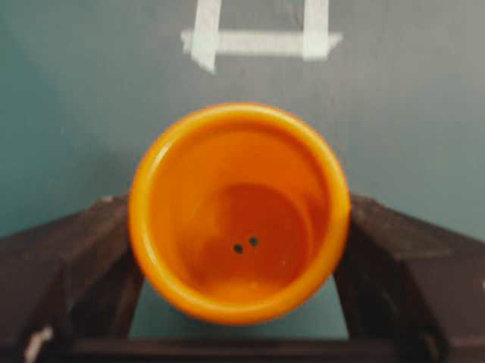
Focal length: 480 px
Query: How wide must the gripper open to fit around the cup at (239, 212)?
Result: Something like 5.4 centimetres.
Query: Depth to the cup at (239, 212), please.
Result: I'd say 15.8 centimetres.
